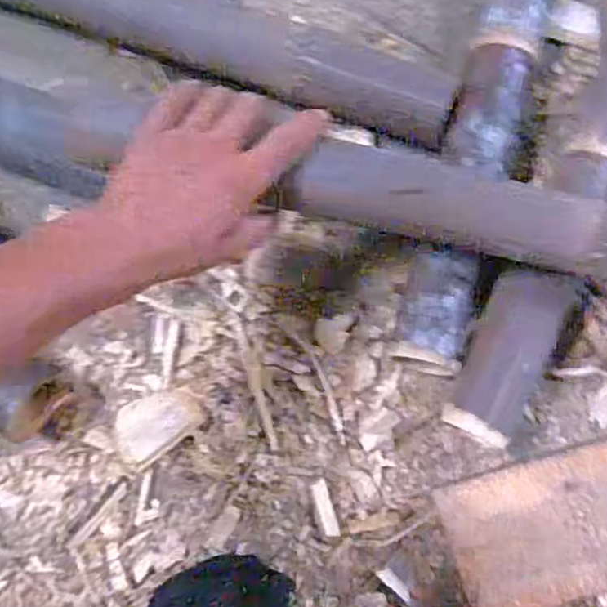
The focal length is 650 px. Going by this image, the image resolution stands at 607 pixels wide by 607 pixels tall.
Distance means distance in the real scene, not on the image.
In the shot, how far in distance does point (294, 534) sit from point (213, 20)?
0.460m

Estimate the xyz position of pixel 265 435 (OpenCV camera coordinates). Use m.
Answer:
(-0.028, 0.112, 0.553)

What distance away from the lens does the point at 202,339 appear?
1.882 ft

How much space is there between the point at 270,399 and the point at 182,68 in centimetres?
30.4

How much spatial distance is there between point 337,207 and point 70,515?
33.1 centimetres

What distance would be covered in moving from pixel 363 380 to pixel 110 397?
0.209 meters

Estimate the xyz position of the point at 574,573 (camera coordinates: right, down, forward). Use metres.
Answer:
(0.216, 0.216, 0.476)

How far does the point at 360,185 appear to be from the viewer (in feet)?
1.865

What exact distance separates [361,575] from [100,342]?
0.943 ft

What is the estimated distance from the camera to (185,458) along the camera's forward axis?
1.810ft

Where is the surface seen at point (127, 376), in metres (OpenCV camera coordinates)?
(-0.140, 0.063, 0.574)

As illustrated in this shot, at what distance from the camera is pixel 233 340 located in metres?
0.573

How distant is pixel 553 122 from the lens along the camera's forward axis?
1.940 ft

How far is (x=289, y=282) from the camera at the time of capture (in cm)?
57.8

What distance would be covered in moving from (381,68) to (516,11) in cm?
12.6

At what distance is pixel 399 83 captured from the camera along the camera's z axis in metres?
0.582

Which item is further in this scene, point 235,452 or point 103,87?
point 103,87

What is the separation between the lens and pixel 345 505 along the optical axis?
533 millimetres

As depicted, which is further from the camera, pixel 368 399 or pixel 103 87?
pixel 103 87

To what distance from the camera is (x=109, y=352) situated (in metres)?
0.575
